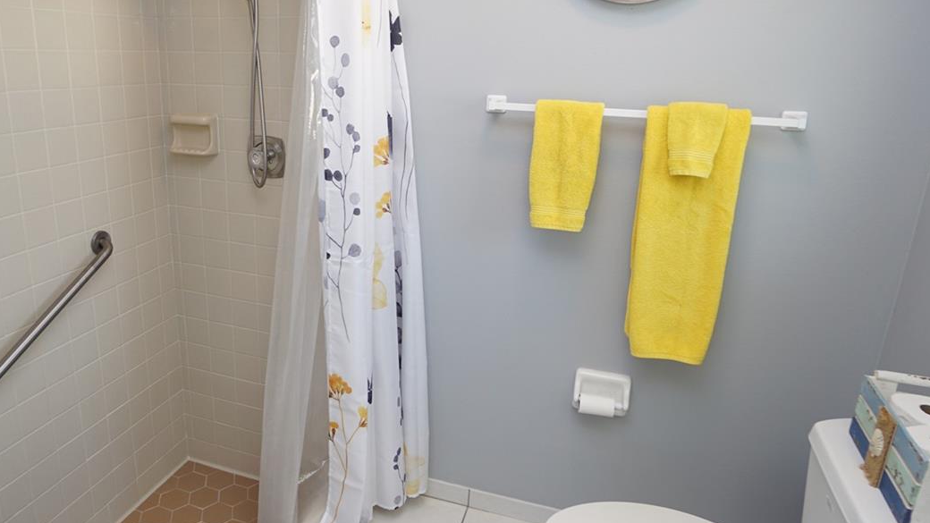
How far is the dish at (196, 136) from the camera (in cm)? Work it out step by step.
Edge pixels: (170, 136), (217, 136)
Real size: about 16.3 cm
Apparent size = 217 - 170 = 47 px
Focal length: about 600 px
Distance from the camera = focal length * real size / apparent size = 600 * 16.3 / 47 = 208.1 cm
